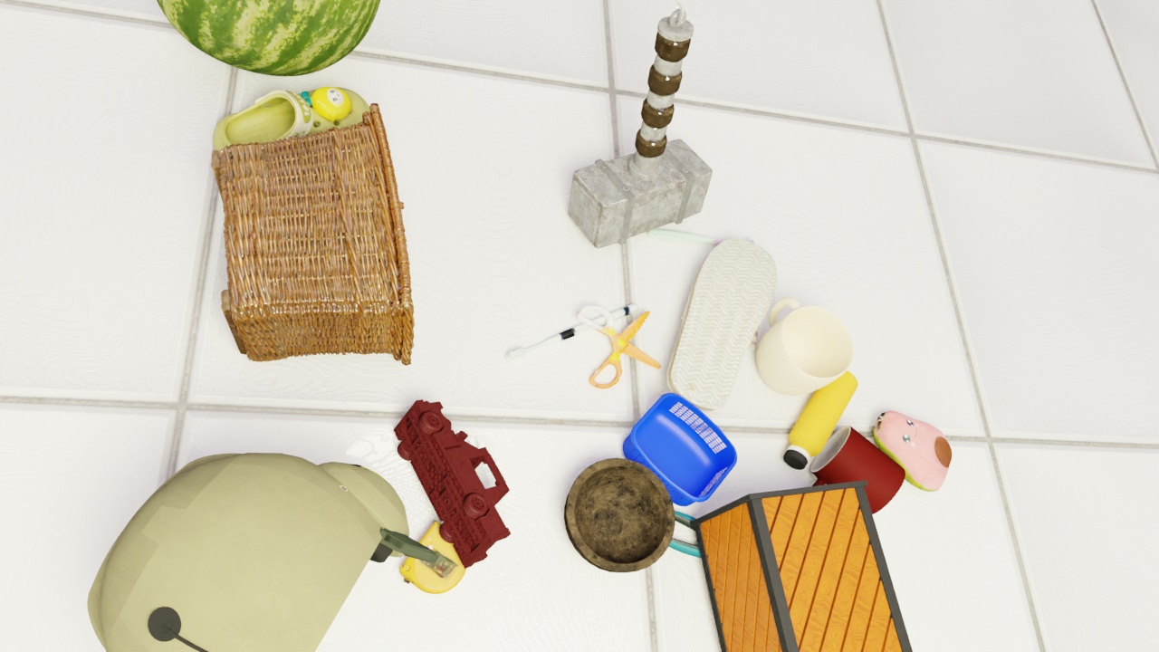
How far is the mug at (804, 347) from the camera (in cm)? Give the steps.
Opposite edges: (755, 348), (853, 348)
Physical span: about 12.1 cm
Span in the image = 853 - 755 = 98 px
Focal length: about 830 px
Distance from the camera = focal length * physical span / span in the image = 830 * 12.1 / 98 = 102.5 cm
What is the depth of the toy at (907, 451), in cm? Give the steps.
Opposite edges: (880, 413), (941, 486)
Physical span: about 12.0 cm
Span in the image = sqrt((941 - 880)^2 + (486 - 413)^2) = 95 px
Distance from the camera = focal length * physical span / span in the image = 830 * 12.0 / 95 = 104.8 cm
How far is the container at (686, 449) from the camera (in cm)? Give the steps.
Opposite edges: (642, 416), (718, 486)
Physical span: about 12.0 cm
Span in the image = sqrt((718 - 642)^2 + (486 - 416)^2) = 103 px
Distance from the camera = focal length * physical span / span in the image = 830 * 12.0 / 103 = 96.7 cm
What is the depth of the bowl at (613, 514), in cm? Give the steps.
Opposite edges: (619, 457), (619, 572)
Physical span: about 12.5 cm
Span in the image = 572 - 457 = 115 px
Distance from the camera = focal length * physical span / span in the image = 830 * 12.5 / 115 = 90.2 cm
